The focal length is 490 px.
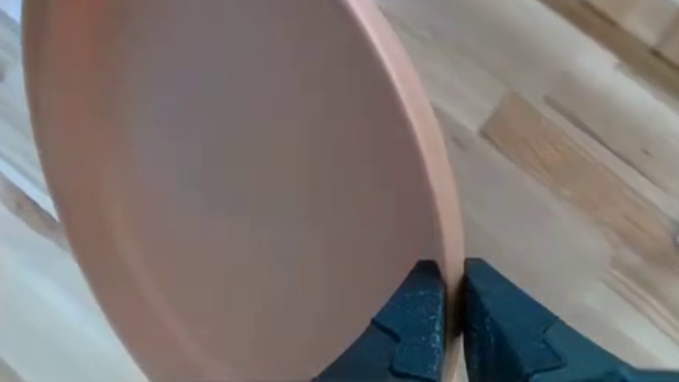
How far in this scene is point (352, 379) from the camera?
5.8 cm

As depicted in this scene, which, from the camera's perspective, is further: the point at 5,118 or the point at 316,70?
the point at 5,118

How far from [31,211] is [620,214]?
39.8 centimetres

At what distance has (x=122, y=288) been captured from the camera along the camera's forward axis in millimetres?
195

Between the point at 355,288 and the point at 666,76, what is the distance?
12.2 centimetres

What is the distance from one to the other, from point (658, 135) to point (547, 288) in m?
0.123

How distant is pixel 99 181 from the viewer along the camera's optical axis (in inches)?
7.54

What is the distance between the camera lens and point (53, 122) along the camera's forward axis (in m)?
0.188

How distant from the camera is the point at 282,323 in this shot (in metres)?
0.159

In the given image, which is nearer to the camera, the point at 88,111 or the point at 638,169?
the point at 88,111

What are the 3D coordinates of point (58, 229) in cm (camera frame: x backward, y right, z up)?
(-36.3, -19.1, -2.7)

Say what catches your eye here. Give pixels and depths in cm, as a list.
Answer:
- terracotta plate [215,152]: 15.8 cm

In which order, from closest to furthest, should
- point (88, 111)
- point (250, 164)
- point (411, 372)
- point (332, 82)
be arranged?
point (411, 372) → point (332, 82) → point (250, 164) → point (88, 111)

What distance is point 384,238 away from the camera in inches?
4.90

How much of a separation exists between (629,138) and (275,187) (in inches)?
10.12

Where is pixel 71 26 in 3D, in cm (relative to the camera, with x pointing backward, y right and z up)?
(-17.0, -8.5, 5.3)

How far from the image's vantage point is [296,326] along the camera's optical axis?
156mm

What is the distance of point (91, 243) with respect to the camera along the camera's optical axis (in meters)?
0.196
